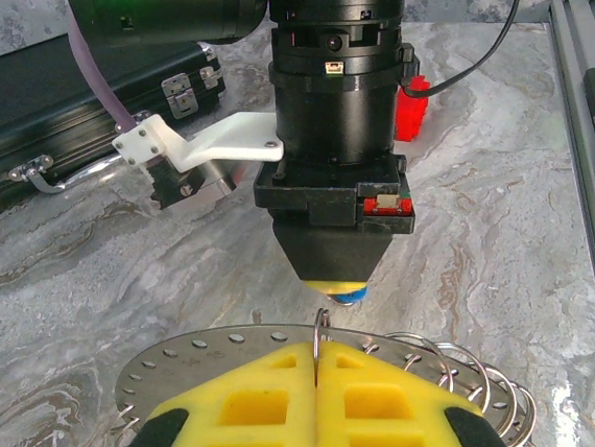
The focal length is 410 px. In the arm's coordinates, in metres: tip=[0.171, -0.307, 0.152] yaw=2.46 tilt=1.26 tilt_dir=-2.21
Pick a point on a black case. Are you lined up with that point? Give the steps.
Black case: pixel (34, 108)
Spot straight below the gripper: below the picture
Error right in the picture ≈ -0.250 m
Error up in the picture ≈ 0.272 m
Picture right, in the arm's axes = (cos(yaw), sin(yaw)) = (cos(2.46), sin(2.46)) = (-0.777, 0.630)
Picture up, in the arm's axes = (-sin(yaw), cos(yaw)) = (-0.630, -0.777)
Move = error right × picture right + error up × picture up = -0.250 × (-0.777, 0.630) + 0.272 × (-0.630, -0.777) = (0.023, -0.369) m
Target = tip + move = (0.171, -0.307) + (0.023, -0.369) = (0.194, -0.676) m
Distance to move = √(0.023² + (-0.369)²) = 0.370 m
Lined up (within 0.02 m)? 0.370 ≥ 0.02, so no
